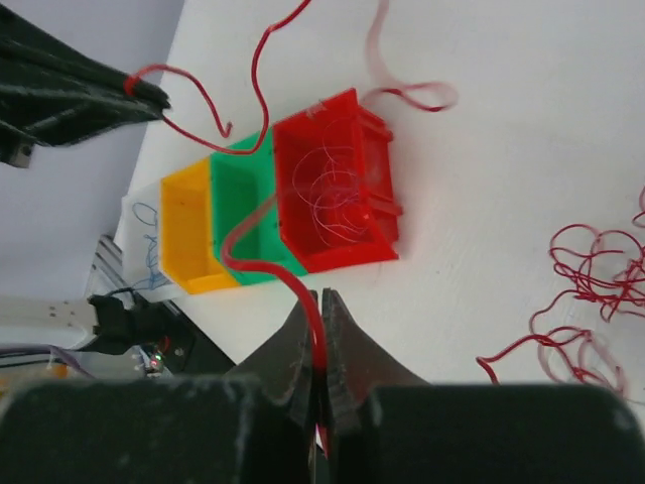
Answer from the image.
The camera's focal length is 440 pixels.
The surface at (339, 235) and the surface at (588, 72): which of them is farther from the lens?
Answer: In this photo, of the surface at (339, 235) and the surface at (588, 72), the more distant one is the surface at (339, 235).
The surface at (201, 173) and the surface at (556, 84): which of them is farther from the lens?
Answer: In this photo, of the surface at (201, 173) and the surface at (556, 84), the more distant one is the surface at (201, 173).
The surface at (150, 92) and the surface at (215, 225): which of them is farther from the lens?
Answer: In this photo, of the surface at (150, 92) and the surface at (215, 225), the more distant one is the surface at (215, 225).
What's the distance to the surface at (382, 105) from the camera position? I need it in inches.
Answer: The camera is separated from the surface at (382, 105) by 20.5 in.
Can you measure the surface at (201, 173) to the surface at (382, 105)? I need it in inches.
Answer: A straight line from the surface at (201, 173) to the surface at (382, 105) would be 11.2 in long.
What is the distance between the surface at (215, 225) and the surface at (150, 92), measured point to point? I need it in inches.
Answer: Going straight from the surface at (215, 225) to the surface at (150, 92) covers 13.2 in.
